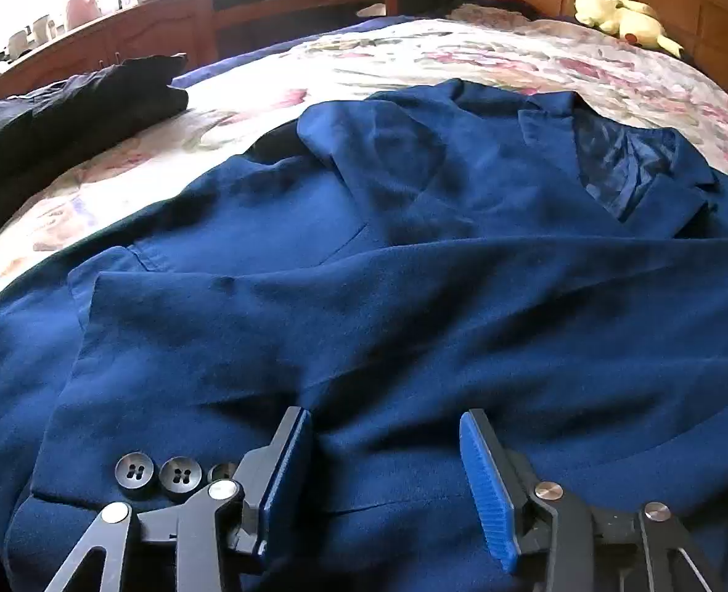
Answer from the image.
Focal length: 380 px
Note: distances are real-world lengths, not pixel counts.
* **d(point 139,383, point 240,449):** 1.7 inches
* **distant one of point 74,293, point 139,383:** point 74,293
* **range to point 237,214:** 8.2 inches
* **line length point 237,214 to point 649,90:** 36.3 inches
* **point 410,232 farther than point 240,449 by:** 2.2 inches
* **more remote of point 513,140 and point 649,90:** point 649,90
